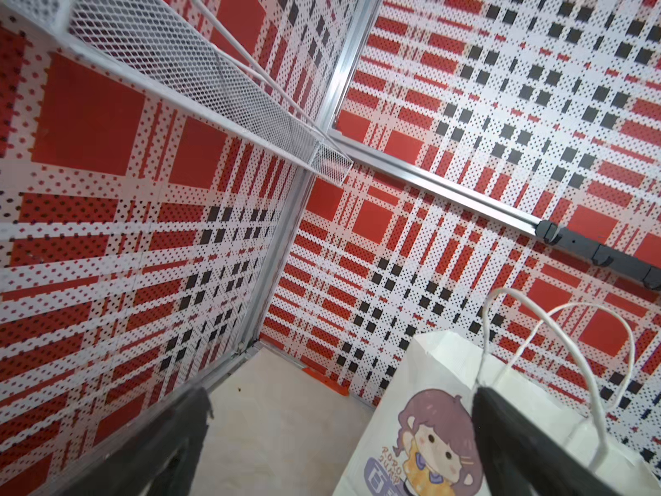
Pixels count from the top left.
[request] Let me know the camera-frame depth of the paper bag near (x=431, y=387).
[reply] 24.2cm
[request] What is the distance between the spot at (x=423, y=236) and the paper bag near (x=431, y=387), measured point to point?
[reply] 36.7cm
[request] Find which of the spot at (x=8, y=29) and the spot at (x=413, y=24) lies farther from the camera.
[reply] The spot at (x=413, y=24)
